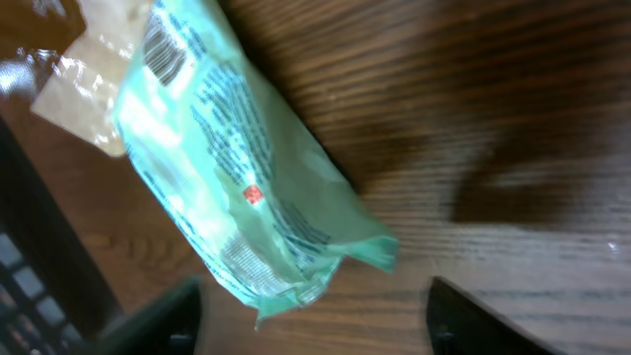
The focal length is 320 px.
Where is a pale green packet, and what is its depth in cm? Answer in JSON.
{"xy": [254, 193], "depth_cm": 9.9}
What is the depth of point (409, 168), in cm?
11.1
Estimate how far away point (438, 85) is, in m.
0.095
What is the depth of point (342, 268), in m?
0.150
